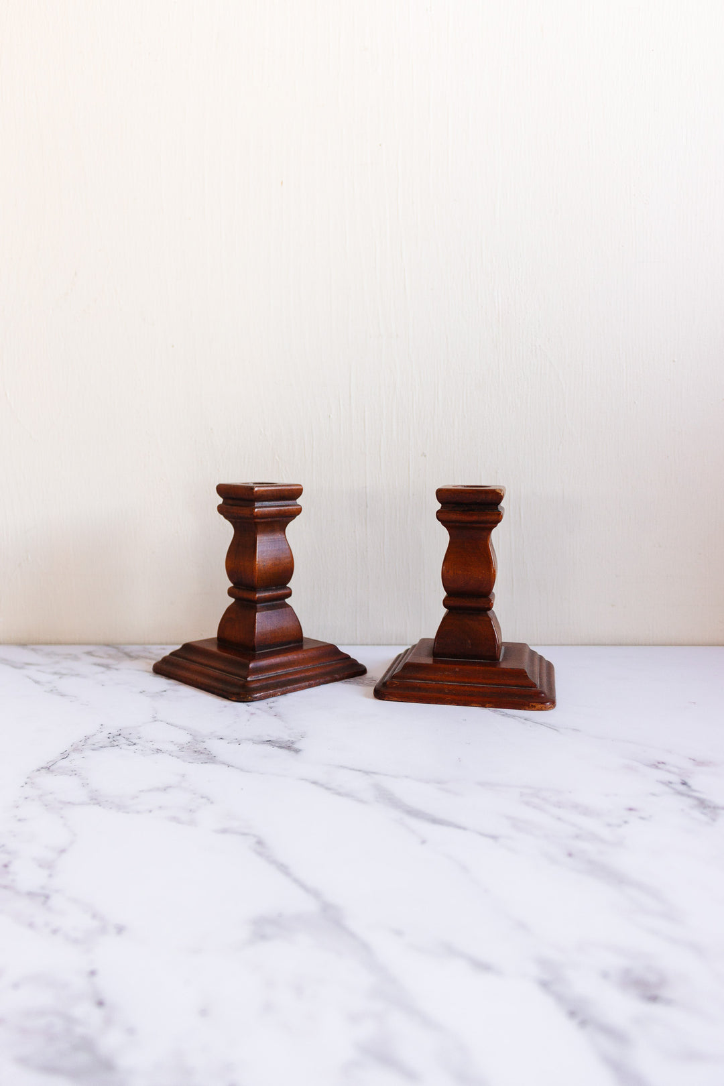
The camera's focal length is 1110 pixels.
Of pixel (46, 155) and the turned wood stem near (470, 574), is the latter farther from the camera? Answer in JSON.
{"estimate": false}
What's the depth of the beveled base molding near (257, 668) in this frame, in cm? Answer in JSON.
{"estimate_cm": 63.9}
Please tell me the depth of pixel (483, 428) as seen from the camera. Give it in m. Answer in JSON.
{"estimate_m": 0.742}
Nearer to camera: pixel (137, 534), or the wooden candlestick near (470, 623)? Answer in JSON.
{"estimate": "wooden candlestick near (470, 623)"}
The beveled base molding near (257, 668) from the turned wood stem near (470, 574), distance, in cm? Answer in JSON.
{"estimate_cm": 13.3}
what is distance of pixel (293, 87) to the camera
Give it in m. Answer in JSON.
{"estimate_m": 0.735}
